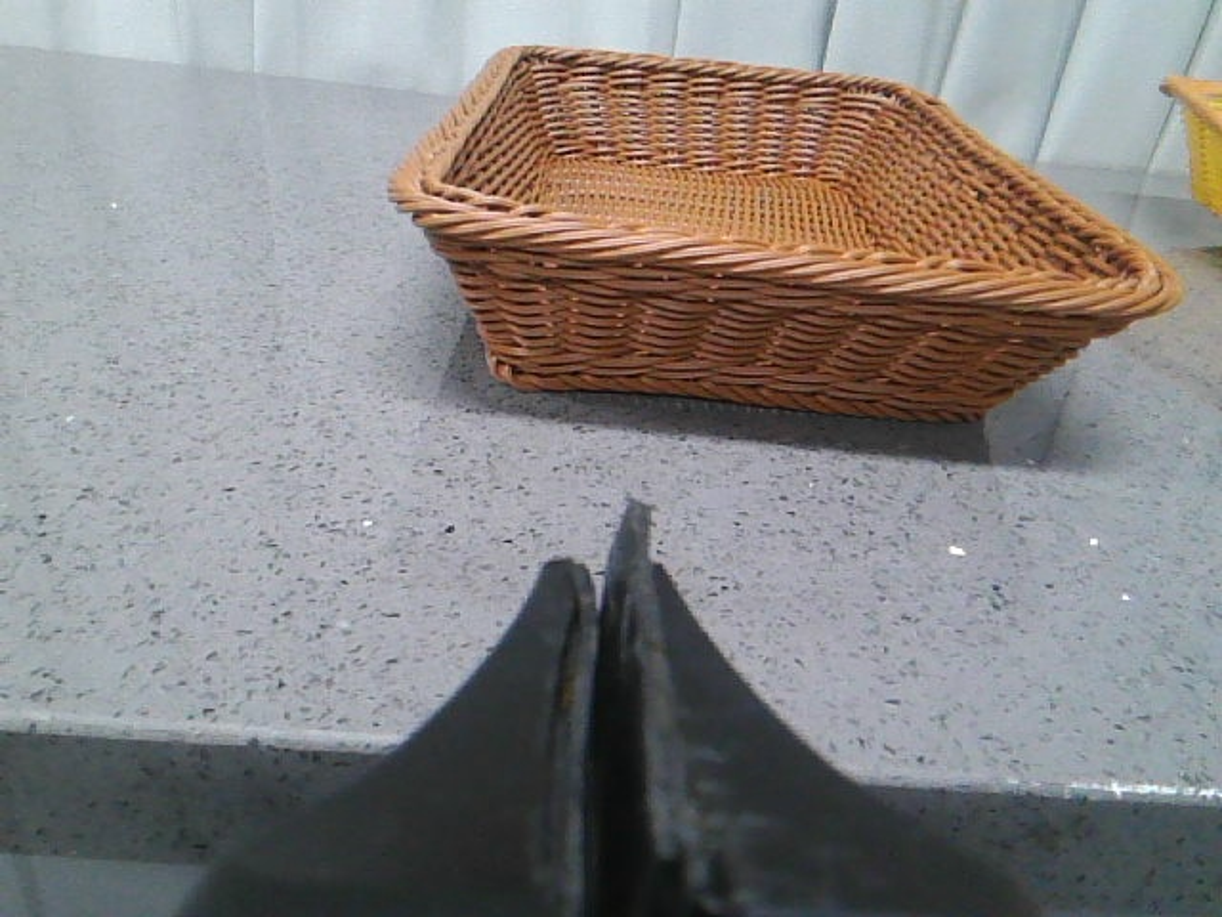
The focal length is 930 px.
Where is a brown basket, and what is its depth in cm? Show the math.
Position in the image: (764, 287)
Opposite edges: (398, 207), (1169, 266)
Span in the image = √((1169 − 398)² + (266 − 207)²) = 773 px
Real span ≈ 23.3 cm
Distance from the camera = focal length × real span / span in the image = 930 × 23.3 / 773 = 28.0 cm
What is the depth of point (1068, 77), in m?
0.73
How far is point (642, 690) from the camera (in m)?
0.08
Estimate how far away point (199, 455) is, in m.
0.26
